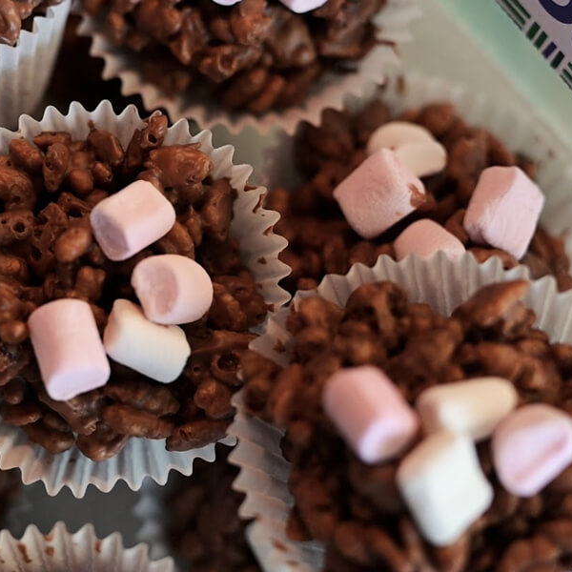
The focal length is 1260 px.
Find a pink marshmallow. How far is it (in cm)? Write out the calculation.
Position in the image: (68, 348)
Endpoints: (54, 300), (79, 394)
Span in pixels = √((79 - 54)² + (394 - 300)²) = 97 px
True span ≈ 1.5 cm
Distance = focal length · true span / span in pixels = 1260 · 1.5 / 97 = 19.5 cm
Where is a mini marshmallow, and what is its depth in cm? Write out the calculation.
Position in the image: (444, 486)
Endpoints: (440, 431), (448, 544)
Span in pixels = √((448 - 440)² + (544 - 431)²) = 113 px
True span ≈ 1.5 cm
Distance = focal length · true span / span in pixels = 1260 · 1.5 / 113 = 16.7 cm
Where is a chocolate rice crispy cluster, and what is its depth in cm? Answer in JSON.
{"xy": [62, 257], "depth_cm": 19.5}
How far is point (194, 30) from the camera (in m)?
0.229
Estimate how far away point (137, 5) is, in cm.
23.2
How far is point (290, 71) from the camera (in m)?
0.241
